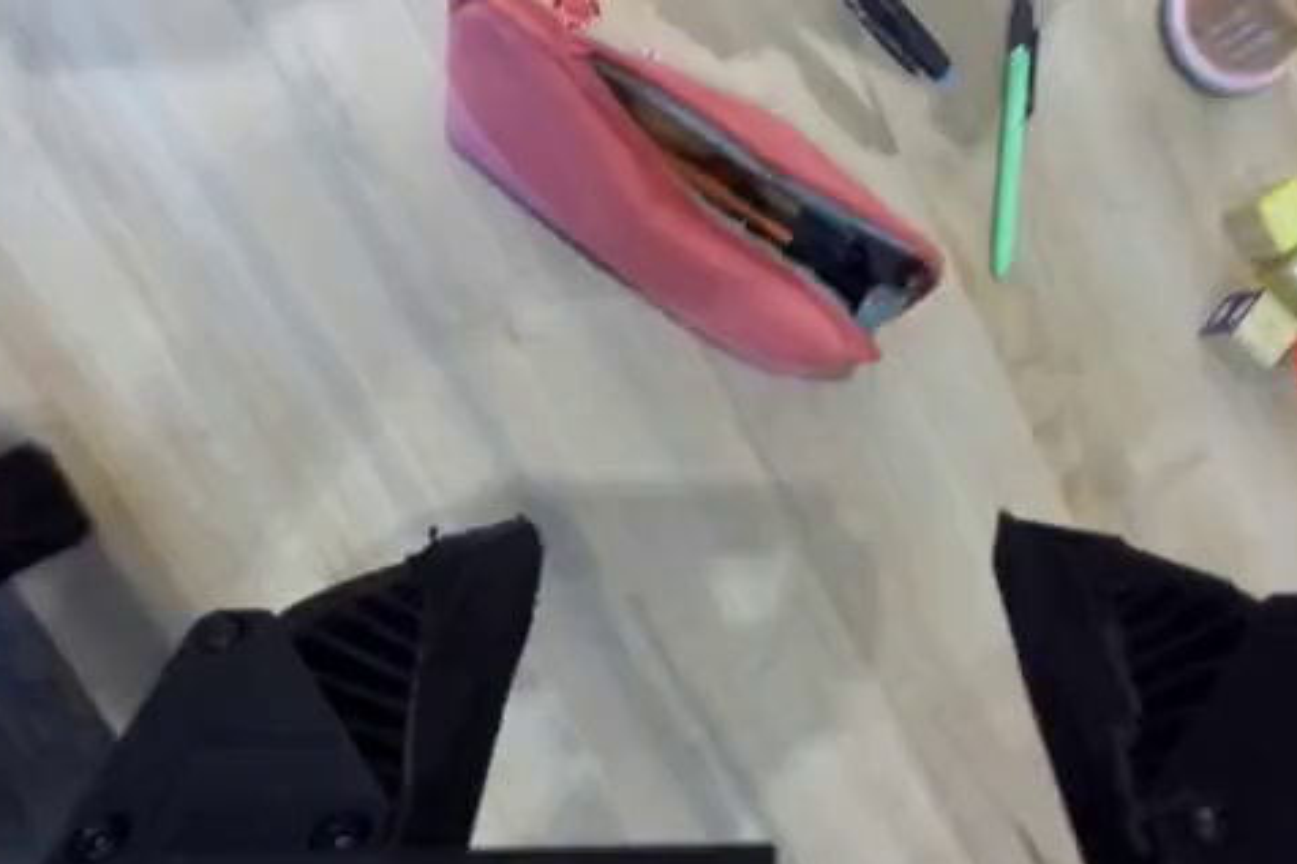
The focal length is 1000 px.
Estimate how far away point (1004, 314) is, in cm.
51.6
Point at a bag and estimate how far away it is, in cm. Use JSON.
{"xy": [682, 192], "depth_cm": 39.4}
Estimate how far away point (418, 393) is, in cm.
45.8
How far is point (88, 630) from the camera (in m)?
0.437
